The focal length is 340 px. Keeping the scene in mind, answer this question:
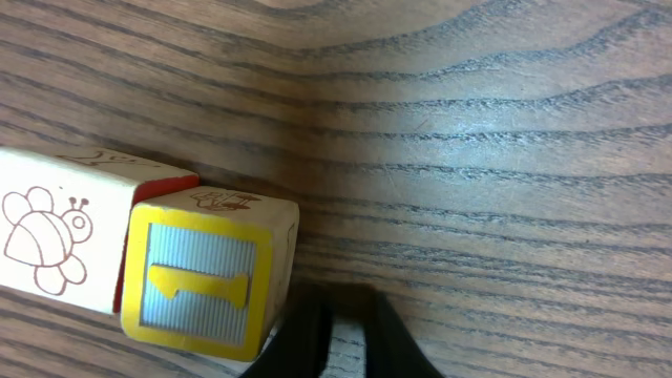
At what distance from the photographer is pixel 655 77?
0.290 ft

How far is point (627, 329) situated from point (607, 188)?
41 mm

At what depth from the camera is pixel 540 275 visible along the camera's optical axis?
0.095 metres

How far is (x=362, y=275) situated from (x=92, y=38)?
0.102 metres

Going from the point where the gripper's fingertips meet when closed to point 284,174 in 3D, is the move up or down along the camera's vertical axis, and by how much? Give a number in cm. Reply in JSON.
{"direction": "up", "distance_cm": 3.8}

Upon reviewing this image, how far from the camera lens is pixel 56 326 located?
0.345ft

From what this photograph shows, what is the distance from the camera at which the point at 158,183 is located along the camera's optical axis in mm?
75

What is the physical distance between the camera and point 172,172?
0.287ft

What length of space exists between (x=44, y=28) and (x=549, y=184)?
14.7cm

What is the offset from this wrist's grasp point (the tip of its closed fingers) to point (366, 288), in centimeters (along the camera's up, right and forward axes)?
(0.5, 1.0, 0.3)

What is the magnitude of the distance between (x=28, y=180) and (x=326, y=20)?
77 millimetres

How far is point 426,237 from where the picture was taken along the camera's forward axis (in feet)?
0.315

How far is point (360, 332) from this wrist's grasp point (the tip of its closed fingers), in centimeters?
1.2

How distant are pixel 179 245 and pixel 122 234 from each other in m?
0.012

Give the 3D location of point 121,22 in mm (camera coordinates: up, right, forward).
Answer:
(47, -60, 94)

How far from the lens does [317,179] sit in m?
0.096

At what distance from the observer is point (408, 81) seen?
9.2 cm

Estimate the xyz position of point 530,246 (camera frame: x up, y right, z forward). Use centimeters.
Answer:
(-1.6, 5.4, 9.5)

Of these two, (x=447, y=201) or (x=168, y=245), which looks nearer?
(x=168, y=245)

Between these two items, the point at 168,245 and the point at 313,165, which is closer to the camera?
the point at 168,245

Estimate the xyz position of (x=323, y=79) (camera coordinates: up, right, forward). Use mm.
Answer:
(30, -4, 93)

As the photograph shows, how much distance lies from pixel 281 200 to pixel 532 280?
2.93 inches

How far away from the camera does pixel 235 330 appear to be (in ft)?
0.230

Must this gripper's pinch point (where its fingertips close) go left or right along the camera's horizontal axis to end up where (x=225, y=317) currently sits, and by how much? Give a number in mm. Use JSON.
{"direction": "left", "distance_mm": 22}
